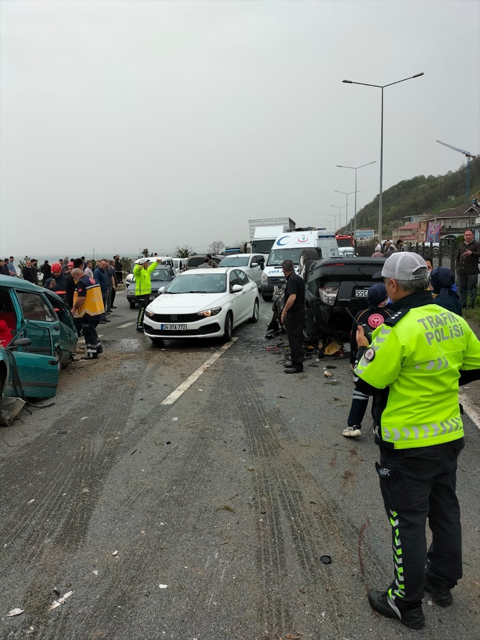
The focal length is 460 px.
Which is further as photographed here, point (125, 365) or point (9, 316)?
point (125, 365)

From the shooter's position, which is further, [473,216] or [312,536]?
[473,216]

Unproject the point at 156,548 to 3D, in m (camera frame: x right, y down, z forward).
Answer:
(-0.55, 1.50, 3.05)

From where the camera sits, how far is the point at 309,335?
350 inches

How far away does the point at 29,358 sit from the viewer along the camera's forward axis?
586 centimetres

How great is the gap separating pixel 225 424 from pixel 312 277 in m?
4.23

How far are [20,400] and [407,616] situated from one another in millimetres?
4772

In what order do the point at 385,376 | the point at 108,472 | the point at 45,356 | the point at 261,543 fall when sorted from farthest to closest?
the point at 45,356 > the point at 108,472 > the point at 261,543 > the point at 385,376

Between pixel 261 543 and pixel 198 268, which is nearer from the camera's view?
pixel 261 543

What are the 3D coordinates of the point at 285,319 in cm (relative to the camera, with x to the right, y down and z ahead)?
(75, -1, 770)

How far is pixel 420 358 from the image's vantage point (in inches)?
87.5

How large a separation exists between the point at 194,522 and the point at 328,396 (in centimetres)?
340

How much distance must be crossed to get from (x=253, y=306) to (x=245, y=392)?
6126 mm

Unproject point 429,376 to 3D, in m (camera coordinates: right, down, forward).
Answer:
(0.92, 0.28, 2.26)

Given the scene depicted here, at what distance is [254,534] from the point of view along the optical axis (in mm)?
3189

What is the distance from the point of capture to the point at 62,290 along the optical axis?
12344 mm

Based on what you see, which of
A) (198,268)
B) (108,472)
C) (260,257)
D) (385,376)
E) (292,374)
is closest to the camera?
(385,376)

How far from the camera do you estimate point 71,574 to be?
282 cm

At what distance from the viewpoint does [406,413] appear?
2.30m

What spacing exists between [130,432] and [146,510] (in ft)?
5.57

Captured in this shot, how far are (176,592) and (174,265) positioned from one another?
24412 mm

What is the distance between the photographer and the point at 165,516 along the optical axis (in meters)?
3.43

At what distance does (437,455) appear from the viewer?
2.27 meters
